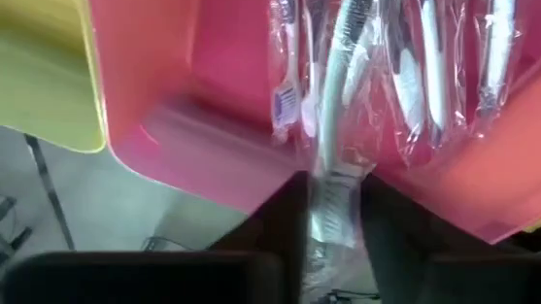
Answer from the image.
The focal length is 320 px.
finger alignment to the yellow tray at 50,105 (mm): left by 145, up by 14
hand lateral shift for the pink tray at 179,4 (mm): left by 76
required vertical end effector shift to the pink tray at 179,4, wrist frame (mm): up by 62
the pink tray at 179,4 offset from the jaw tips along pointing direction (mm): 69
